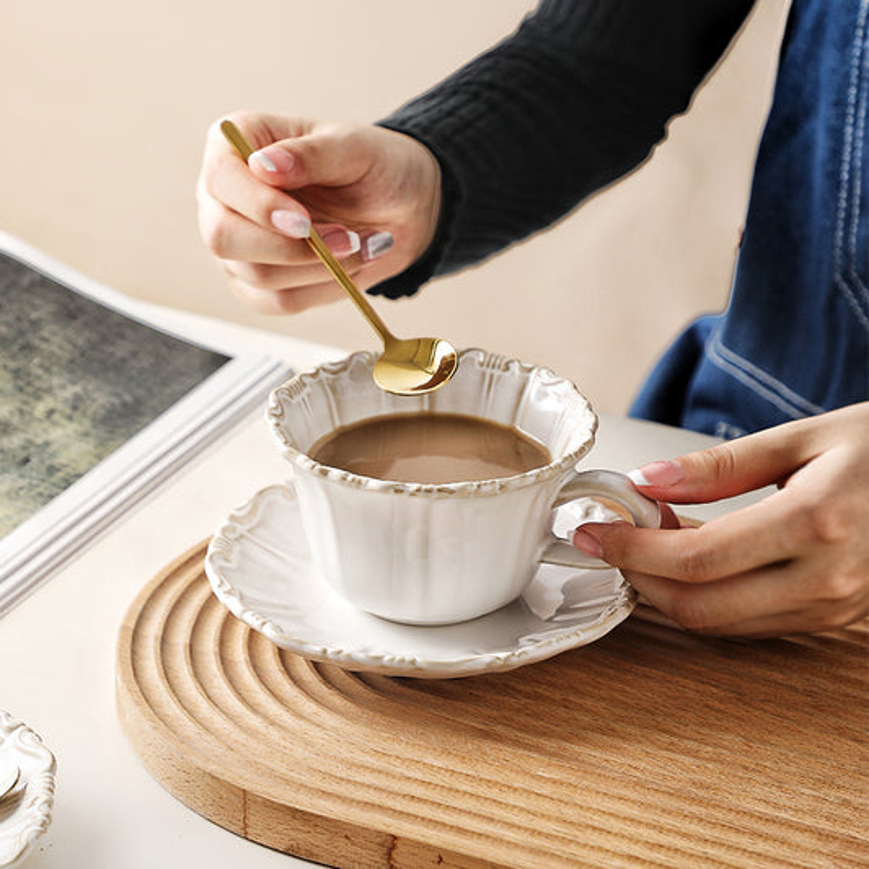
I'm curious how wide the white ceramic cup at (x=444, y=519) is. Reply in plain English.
Close to 95 millimeters.
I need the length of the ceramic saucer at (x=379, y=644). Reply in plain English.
About 145 millimeters, I think.
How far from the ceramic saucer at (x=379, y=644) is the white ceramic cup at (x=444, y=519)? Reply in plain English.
The distance is about 59 millimeters.
